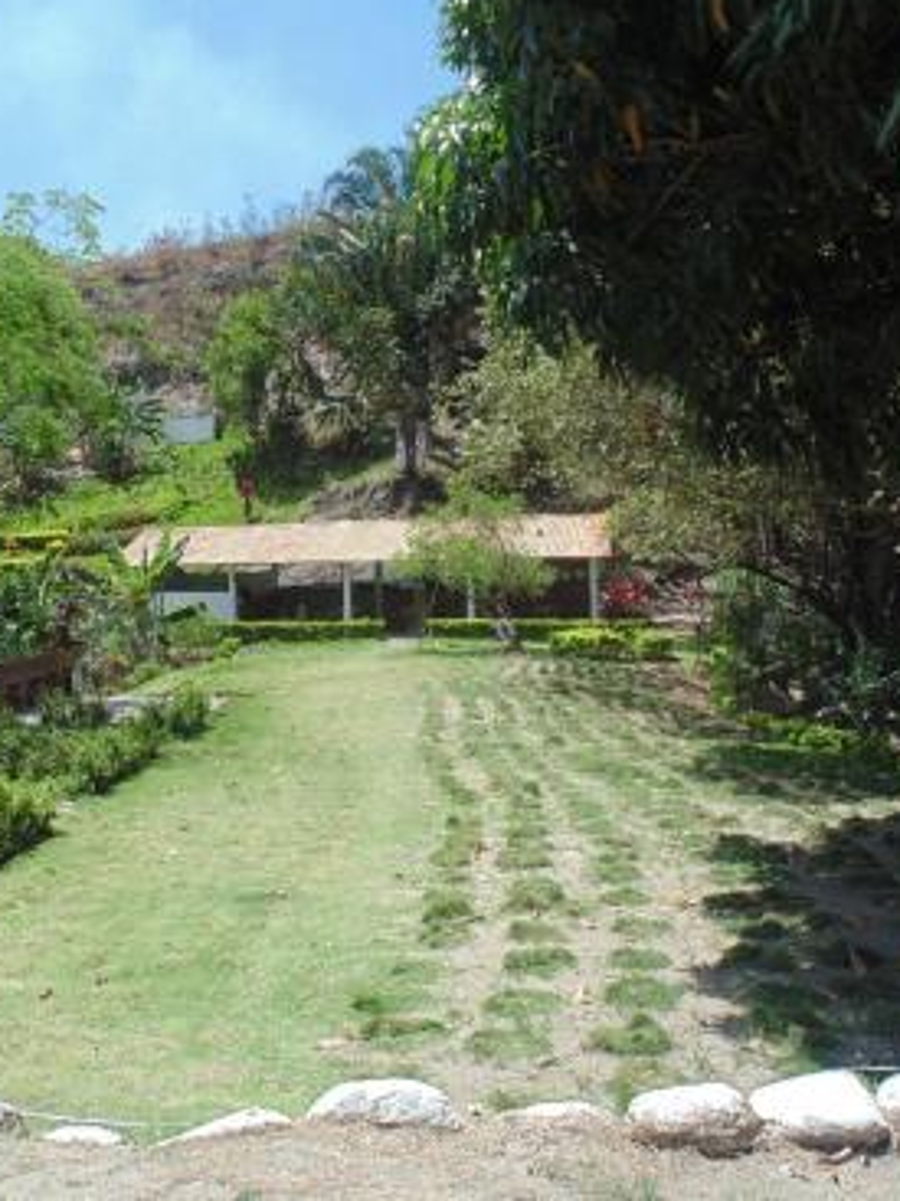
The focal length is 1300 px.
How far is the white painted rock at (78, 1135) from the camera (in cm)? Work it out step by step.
Opposite edges: (42, 1136), (124, 1139)
Physical span ≈ 26.6 cm
Apparent span = √((124 − 42)² + (1139 − 1136)²) = 82 px
Depth = focal length × physical span / apparent span = 1300 × 26.6 / 82 = 421.7 cm
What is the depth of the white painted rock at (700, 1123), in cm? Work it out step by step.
Opposite edges: (625, 1119), (758, 1119)
Physical span ≈ 40.3 cm
Apparent span = 758 − 625 = 133 px
Depth = focal length × physical span / apparent span = 1300 × 40.3 / 133 = 393.9 cm
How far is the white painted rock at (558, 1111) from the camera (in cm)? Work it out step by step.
Opposite edges: (504, 1112), (612, 1113)
Physical span ≈ 34.2 cm
Apparent span = √((612 − 504)² + (1113 − 1112)²) = 108 px
Depth = focal length × physical span / apparent span = 1300 × 34.2 / 108 = 411.7 cm
